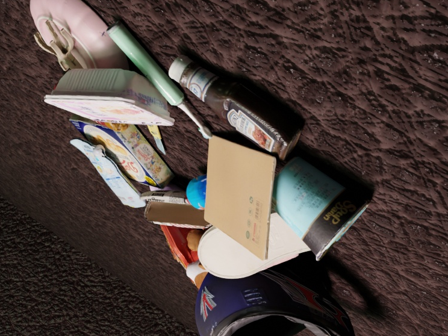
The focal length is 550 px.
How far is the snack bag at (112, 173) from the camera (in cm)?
119.8
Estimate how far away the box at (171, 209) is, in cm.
113.5
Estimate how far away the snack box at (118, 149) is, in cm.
115.5
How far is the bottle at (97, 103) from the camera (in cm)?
103.5
